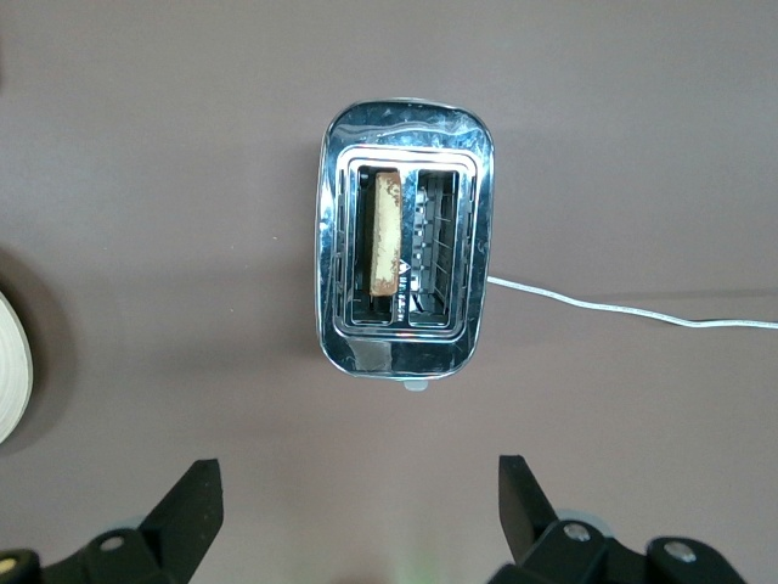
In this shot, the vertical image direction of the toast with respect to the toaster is up.
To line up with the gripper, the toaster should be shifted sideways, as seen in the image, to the left.
